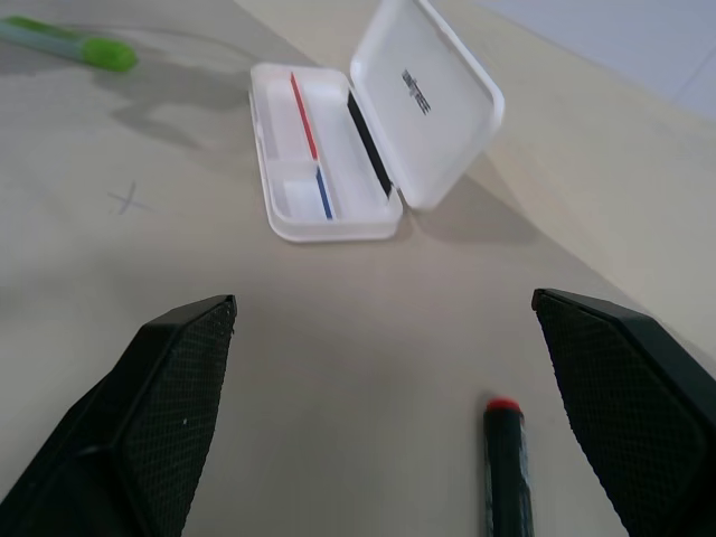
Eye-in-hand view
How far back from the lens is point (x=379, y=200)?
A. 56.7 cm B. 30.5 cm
B
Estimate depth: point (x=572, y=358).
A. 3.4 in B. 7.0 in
A
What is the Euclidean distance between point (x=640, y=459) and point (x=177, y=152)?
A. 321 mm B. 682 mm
A
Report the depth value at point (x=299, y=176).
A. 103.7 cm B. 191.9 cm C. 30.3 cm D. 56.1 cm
C
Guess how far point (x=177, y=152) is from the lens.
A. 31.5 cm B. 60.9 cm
A
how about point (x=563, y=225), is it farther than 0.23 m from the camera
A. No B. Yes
B
